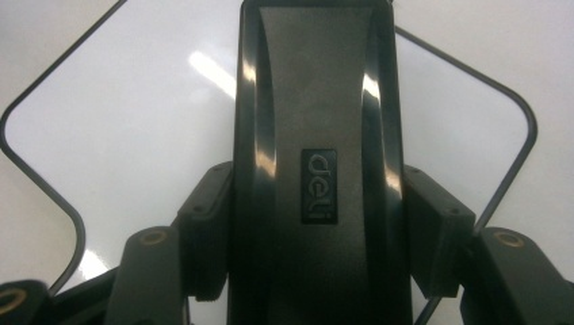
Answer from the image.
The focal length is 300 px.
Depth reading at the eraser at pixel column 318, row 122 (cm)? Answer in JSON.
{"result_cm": 7.9}
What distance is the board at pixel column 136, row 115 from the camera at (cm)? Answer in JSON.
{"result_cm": 14.0}
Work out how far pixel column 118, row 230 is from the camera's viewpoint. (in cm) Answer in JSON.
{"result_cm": 12.6}
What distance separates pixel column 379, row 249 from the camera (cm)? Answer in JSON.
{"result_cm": 7.4}
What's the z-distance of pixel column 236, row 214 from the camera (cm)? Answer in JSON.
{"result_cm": 7.8}
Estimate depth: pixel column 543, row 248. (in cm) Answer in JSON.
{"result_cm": 12.1}
